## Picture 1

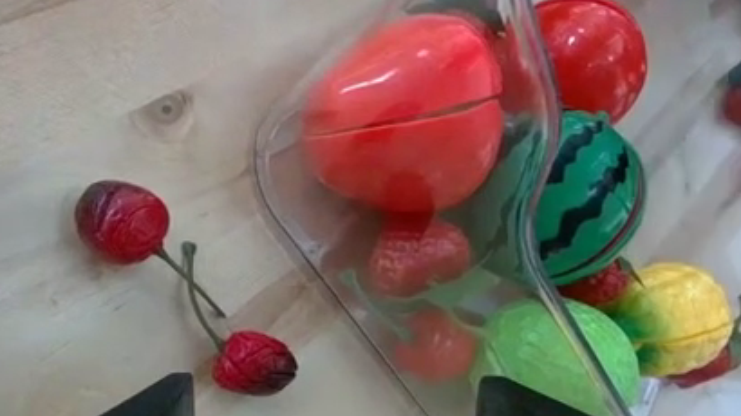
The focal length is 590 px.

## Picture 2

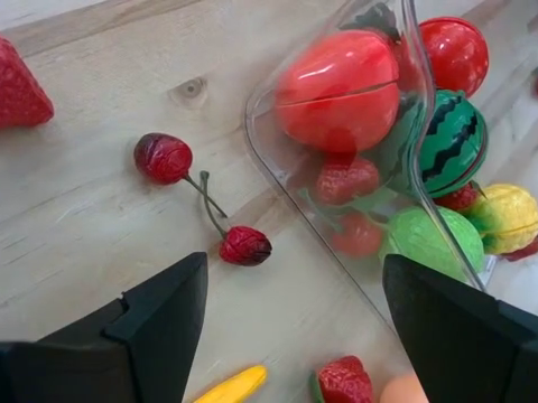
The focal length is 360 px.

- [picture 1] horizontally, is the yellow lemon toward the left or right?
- right
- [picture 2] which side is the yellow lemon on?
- right
